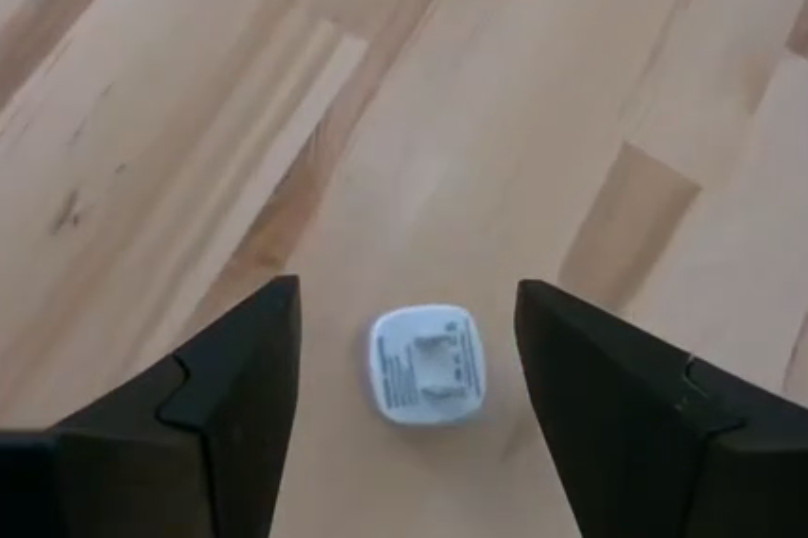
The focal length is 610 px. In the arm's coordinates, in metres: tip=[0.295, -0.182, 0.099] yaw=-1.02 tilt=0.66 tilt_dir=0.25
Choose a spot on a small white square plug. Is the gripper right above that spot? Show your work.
Small white square plug: at (425, 367)
Where the gripper would land: (323, 338)
Error right in the image: about 0.019 m
Error up in the image: about -0.009 m
Image right, in the arm's axes = (cos(yaw), sin(yaw)) = (cos(-1.02), sin(-1.02)) = (0.523, -0.852)
Image up, in the arm's axes = (-sin(yaw), cos(yaw)) = (0.852, 0.523)
Move = error right * image right + error up * image up = 0.019 * (0.523, -0.852) + (-0.009) * (0.852, 0.523) = (0.002, -0.021) m
Goal = tip + move = (0.295, -0.182) + (0.002, -0.021) = (0.297, -0.203) m
Distance to move = sqrt(0.002^2 + (-0.021)^2) = 0.021 m
Lined up (within 0.02 m)? 0.021 >= 0.02, so no
